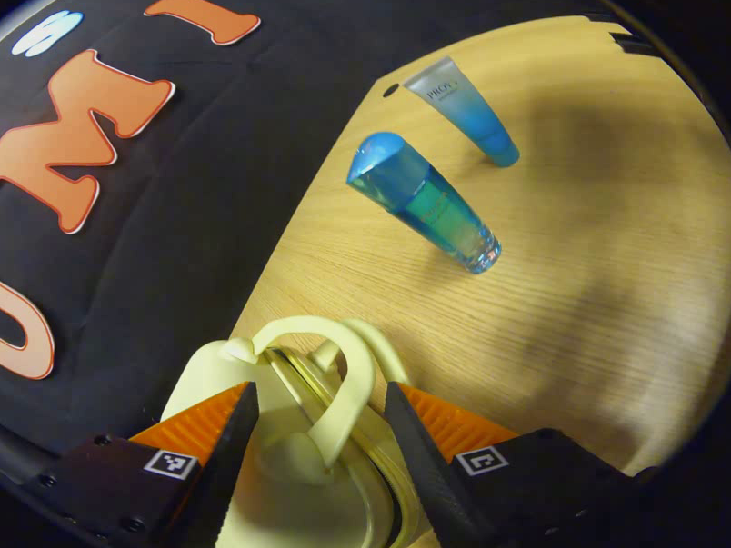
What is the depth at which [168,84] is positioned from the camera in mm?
361

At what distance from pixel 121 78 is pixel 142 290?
517 mm

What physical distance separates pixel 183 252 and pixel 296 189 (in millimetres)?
298

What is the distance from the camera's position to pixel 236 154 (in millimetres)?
511

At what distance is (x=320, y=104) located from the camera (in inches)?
22.87

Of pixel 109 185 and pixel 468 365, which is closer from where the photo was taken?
pixel 468 365

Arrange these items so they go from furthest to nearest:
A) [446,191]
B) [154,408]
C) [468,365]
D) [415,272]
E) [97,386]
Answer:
[154,408], [97,386], [415,272], [468,365], [446,191]

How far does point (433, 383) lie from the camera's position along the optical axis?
0.754ft

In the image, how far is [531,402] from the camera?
6.45 inches

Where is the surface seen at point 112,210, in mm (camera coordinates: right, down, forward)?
(-466, -134, 377)

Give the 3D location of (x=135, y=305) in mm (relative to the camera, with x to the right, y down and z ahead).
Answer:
(-462, 80, 453)

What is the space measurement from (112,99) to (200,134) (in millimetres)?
227

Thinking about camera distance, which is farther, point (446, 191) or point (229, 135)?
point (229, 135)

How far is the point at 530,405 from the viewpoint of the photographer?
163 millimetres

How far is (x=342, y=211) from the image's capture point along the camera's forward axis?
1.575ft

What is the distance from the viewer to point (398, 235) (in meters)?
0.349

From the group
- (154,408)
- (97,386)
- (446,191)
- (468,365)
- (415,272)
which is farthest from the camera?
(154,408)

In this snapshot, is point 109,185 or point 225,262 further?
point 225,262

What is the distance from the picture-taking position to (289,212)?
0.631 m

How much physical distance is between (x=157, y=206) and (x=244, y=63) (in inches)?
15.93

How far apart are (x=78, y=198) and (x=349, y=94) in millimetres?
682

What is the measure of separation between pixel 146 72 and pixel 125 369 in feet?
2.452

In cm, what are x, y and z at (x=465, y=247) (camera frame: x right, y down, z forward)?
(7.7, -2.2, 21.1)
